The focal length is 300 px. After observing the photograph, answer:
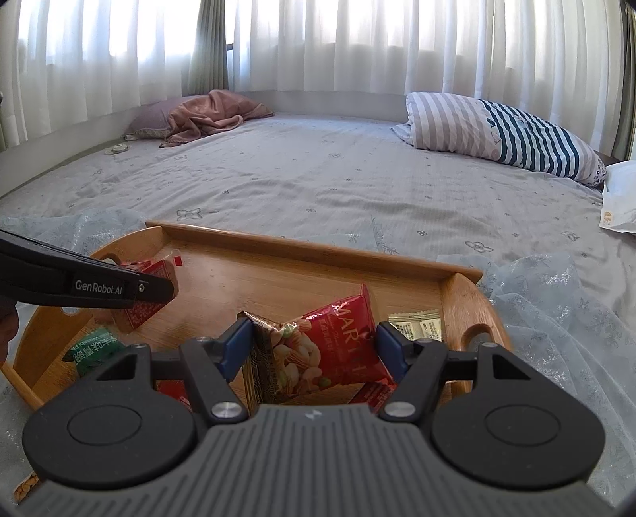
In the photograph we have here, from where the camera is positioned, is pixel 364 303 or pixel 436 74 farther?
pixel 436 74

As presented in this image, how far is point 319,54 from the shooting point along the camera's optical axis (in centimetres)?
125.3

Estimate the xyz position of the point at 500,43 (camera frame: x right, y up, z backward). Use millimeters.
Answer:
(877, 995, -930)

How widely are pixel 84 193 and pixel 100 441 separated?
2.083ft

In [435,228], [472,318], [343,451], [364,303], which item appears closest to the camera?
[343,451]

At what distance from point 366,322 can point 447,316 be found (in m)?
0.123

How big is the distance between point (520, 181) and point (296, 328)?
82.8 cm

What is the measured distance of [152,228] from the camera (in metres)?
0.305

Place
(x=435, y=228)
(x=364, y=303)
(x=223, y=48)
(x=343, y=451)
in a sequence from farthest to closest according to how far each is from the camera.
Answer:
(x=223, y=48)
(x=435, y=228)
(x=364, y=303)
(x=343, y=451)

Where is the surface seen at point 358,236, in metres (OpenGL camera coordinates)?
(0.047, 0.018, -0.319)

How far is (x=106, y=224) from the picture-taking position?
0.345m

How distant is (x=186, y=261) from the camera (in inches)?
11.23

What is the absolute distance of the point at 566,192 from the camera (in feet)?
2.094

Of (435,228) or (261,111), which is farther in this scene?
(261,111)

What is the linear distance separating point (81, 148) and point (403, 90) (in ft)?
4.781

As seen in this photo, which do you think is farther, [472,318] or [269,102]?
[269,102]

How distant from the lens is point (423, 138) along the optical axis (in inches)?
33.38

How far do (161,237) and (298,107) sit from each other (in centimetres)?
136.3

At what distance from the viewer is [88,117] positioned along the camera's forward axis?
2.632ft

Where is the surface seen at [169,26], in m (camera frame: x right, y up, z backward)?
(-0.711, 1.103, -0.991)

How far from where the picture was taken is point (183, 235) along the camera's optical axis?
0.312m

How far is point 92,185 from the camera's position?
503mm

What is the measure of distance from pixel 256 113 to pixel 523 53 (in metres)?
1.372
